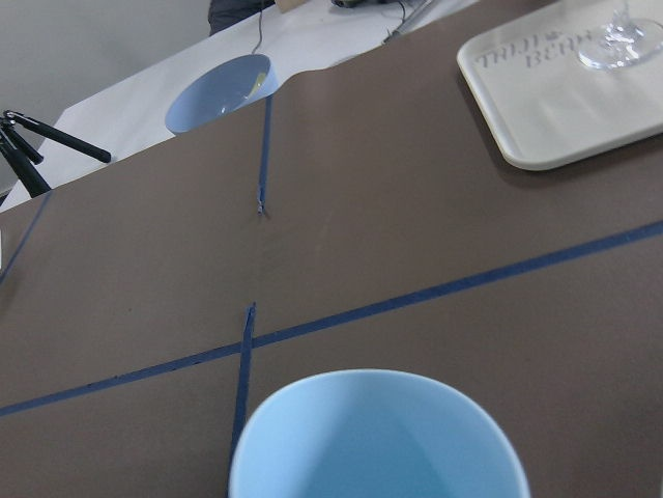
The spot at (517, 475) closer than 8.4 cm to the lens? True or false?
False
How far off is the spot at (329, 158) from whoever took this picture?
51.4 cm
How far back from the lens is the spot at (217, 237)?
50.6 cm
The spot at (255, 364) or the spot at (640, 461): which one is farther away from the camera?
The spot at (255, 364)
